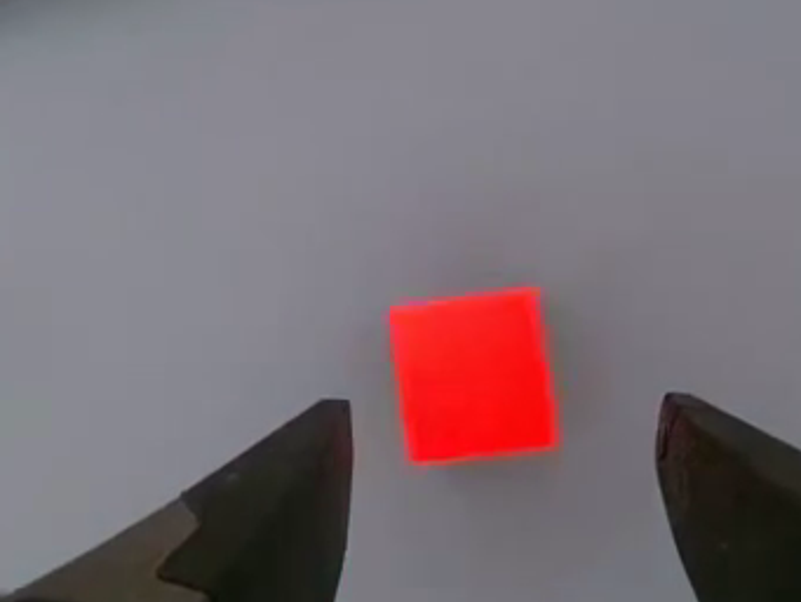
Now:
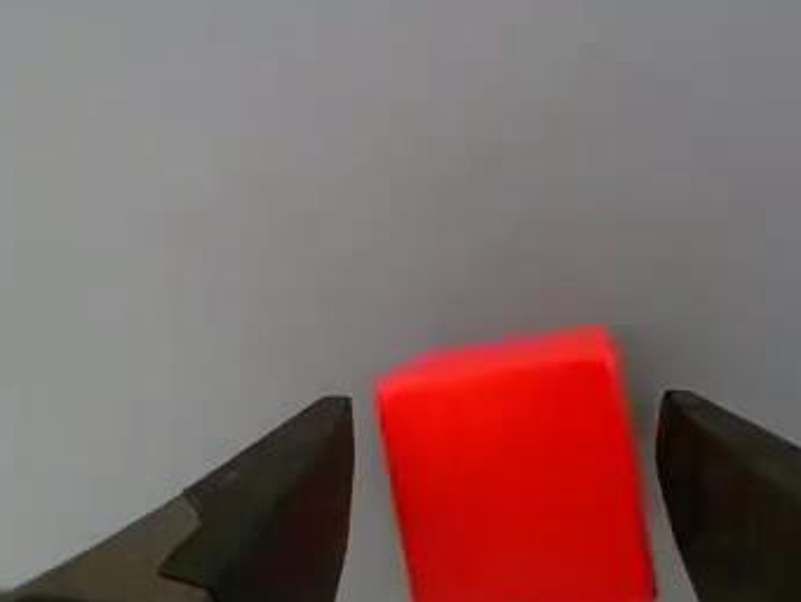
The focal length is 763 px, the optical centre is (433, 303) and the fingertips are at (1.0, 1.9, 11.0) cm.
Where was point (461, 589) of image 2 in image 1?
[441, 438]
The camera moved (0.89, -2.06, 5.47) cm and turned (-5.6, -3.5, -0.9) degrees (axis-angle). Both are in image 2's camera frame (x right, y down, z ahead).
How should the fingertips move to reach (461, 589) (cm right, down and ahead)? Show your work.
Same point in image 1: (441, 438)
Lens distortion: small
Without the rotation = (441, 438) rotated by (5.6, 3.5, 0.9) degrees = (486, 363)
Shift in y = 363 - 589 = -226 px
Pixels from centre = 363 - 303 = 60 px
Depth = (focal length × move down - pixels from centre × move ahead) / shift = (763 × (-2.06) - 60 × 5.47) / (-226) = (-1571.78 - 328.2) / (-226) = -1899.98 / (-226) = 8.4 cm
Right of the camera = (x - centre x) × depth / focal length = (461 - 433) × 8.4 / 763 = 0.3 cm
Down from the camera = (y - centre y) × depth / focal length = (589 - 303) × 8.4 / 763 = 3.1 cm
From the fingertips = (right, down, depth) - fingertips = (0.3, 3.1, 8.4) - (1.0, 1.9, 11.0) = (-0.7, 1.2, -2.6) cm
Would the fingertips close on that exact spot? maybe
